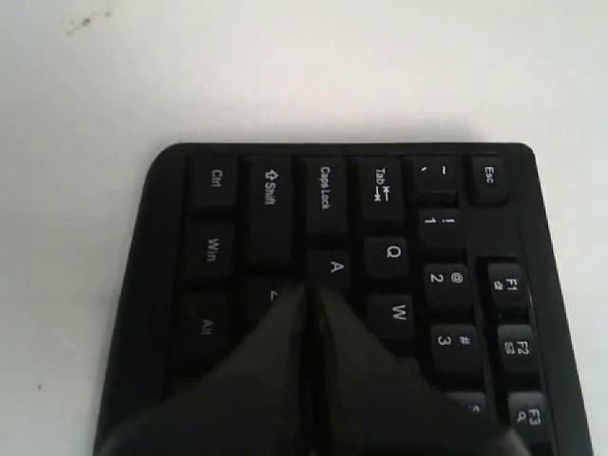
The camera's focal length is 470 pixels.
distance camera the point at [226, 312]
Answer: 14.5 centimeters
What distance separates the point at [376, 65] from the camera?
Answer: 20.1 centimeters
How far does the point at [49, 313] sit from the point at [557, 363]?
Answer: 16.4 centimeters
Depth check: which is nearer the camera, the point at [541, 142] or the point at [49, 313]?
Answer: The point at [49, 313]
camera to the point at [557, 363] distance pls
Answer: 14.4 centimeters
